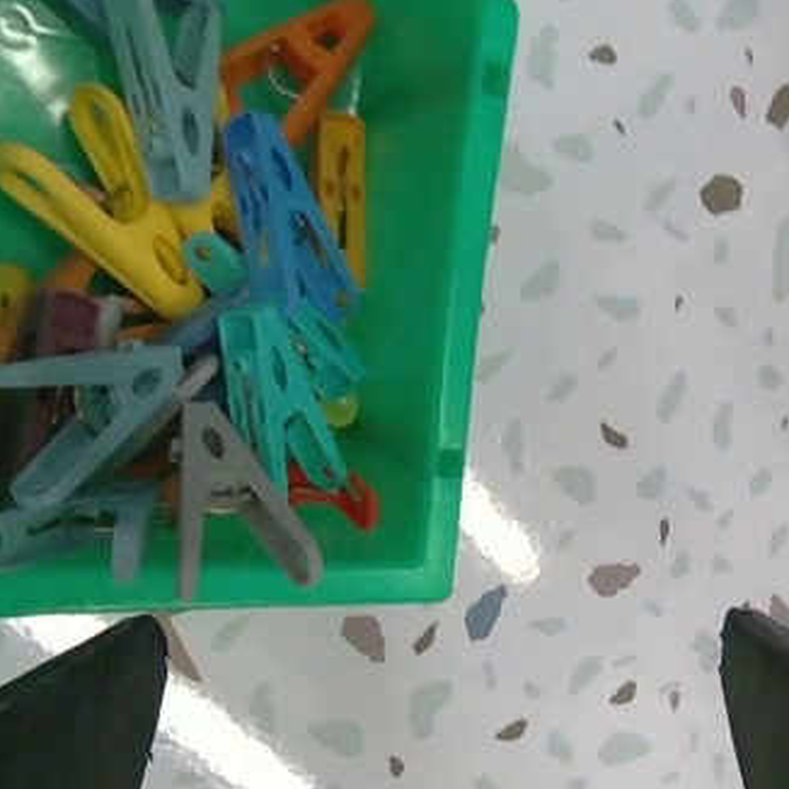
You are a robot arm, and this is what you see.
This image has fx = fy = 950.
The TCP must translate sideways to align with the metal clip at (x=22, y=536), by 3.5 in left.
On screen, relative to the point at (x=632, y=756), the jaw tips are higher.
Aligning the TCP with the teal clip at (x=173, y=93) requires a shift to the left.
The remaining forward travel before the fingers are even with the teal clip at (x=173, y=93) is 5.2 in.
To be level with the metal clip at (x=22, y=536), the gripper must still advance 1.5 in.
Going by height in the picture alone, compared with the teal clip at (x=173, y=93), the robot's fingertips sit lower.
